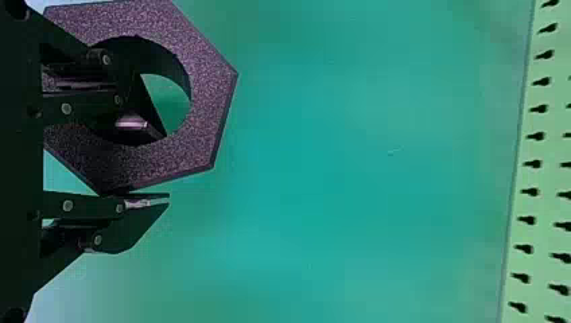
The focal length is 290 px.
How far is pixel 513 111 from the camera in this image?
52.6 cm

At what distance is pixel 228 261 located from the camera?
0.324m

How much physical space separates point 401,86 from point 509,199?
0.328 meters

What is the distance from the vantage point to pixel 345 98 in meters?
0.371

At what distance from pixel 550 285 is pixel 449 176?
0.256m

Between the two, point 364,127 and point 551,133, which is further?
point 551,133

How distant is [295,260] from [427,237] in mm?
209

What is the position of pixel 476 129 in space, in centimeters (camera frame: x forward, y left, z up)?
(46.8, -30.7, 5.6)

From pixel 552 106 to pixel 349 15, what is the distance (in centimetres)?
41.1

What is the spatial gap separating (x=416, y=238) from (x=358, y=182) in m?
0.130

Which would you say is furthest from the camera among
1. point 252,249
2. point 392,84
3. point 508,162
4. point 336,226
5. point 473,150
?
point 508,162

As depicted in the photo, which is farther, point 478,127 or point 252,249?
point 478,127

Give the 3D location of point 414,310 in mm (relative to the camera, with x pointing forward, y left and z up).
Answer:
(417, -184, -212)

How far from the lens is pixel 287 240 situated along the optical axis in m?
0.344

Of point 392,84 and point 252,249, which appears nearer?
point 252,249

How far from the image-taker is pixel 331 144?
364 mm

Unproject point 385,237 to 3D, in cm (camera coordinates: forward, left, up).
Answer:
(39.1, -13.3, -9.9)

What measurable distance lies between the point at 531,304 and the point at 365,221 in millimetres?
363

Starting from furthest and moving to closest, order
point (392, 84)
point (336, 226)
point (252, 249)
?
point (392, 84) > point (336, 226) > point (252, 249)

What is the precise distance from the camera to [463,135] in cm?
45.4

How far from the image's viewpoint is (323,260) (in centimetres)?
35.8

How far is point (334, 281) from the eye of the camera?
1.190 ft

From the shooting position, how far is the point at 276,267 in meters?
0.339
